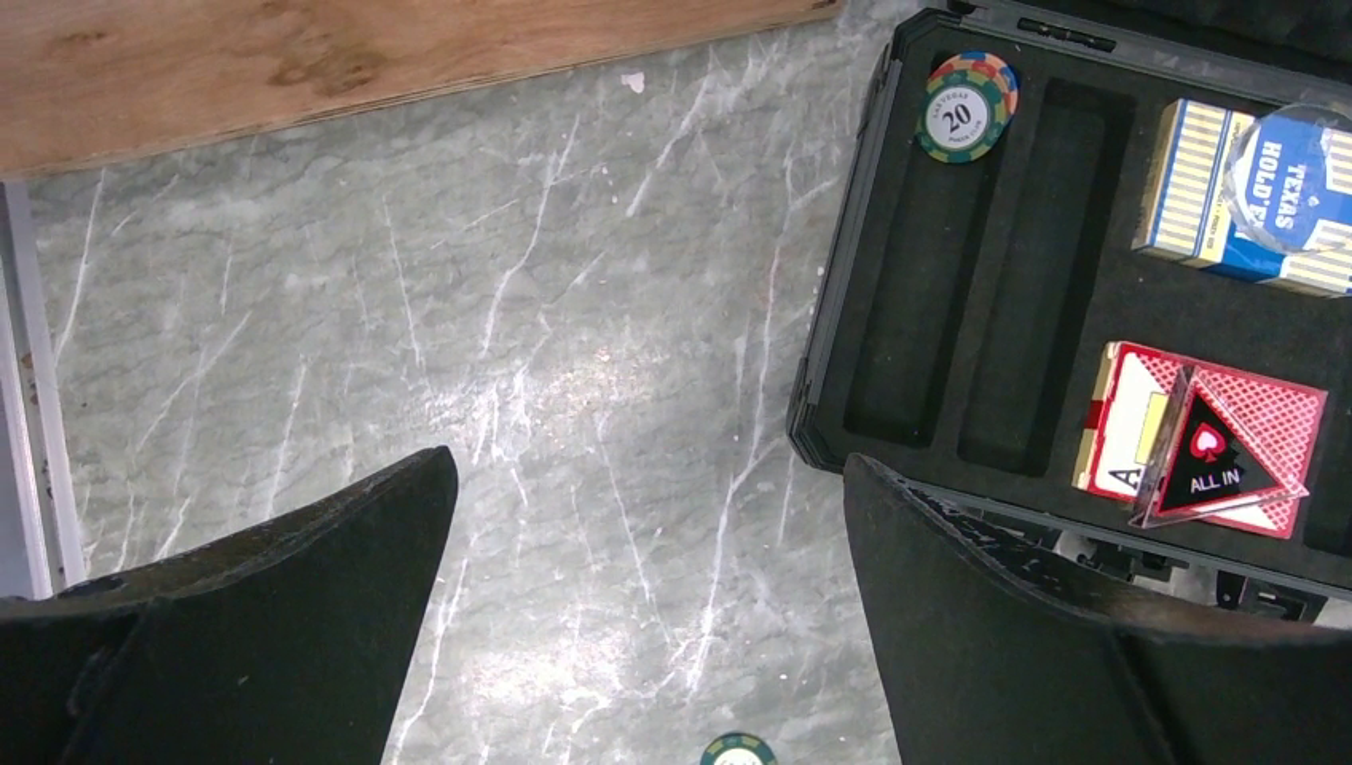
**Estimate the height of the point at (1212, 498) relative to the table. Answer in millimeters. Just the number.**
71

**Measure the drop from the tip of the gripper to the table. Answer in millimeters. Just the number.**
205

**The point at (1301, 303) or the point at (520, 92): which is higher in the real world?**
point at (1301, 303)

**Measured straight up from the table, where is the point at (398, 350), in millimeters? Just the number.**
0

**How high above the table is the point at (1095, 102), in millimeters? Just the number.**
44

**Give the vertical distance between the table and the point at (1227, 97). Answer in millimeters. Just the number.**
52

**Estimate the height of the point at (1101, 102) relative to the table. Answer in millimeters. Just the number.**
45

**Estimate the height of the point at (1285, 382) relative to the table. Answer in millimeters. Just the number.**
61

